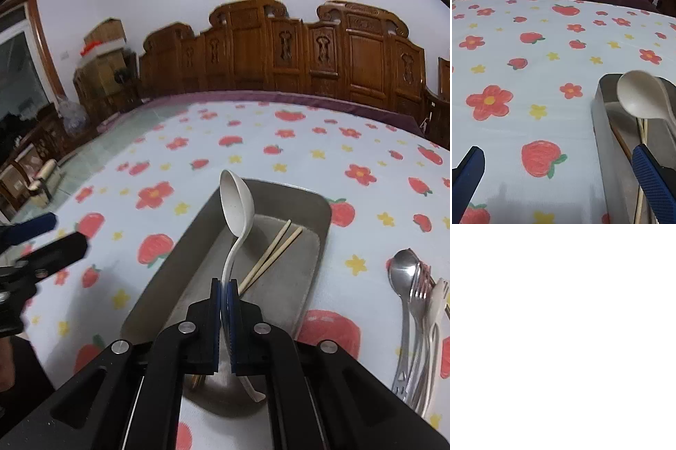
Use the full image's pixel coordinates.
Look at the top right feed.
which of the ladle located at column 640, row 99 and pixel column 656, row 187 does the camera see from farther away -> The ladle located at column 640, row 99
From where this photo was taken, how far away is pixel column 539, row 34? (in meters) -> 0.436 meters
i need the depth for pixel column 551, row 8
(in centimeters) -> 54.8 centimeters
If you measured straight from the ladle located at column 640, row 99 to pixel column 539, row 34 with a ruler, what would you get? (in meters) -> 0.299 meters
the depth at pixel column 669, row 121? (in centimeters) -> 19.8 centimeters
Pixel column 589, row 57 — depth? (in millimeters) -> 393 millimeters
